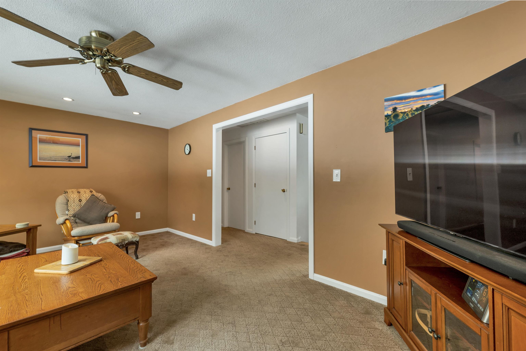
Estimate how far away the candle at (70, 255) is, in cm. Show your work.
Endpoints: (69, 243), (69, 264)
True span ~ 16.8 cm
Span in pixels = 264 - 243 = 21 px
Focal length ~ 200 px
Distance = focal length * true span / span in pixels = 200 * 16.8 / 21 = 160.0 cm
